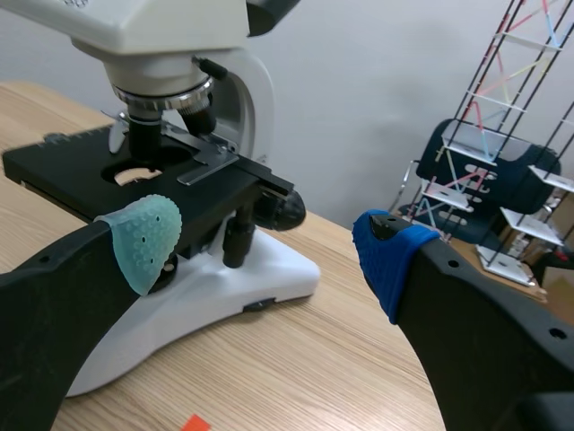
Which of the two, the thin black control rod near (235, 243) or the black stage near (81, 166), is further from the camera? The more distant is the thin black control rod.
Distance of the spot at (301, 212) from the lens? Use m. That's 0.372 m.
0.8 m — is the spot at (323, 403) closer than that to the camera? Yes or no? yes
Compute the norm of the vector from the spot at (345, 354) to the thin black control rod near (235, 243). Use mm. 185 mm
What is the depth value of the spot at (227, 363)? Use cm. Around 35.1 cm.
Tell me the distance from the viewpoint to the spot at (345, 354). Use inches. 15.7 in.
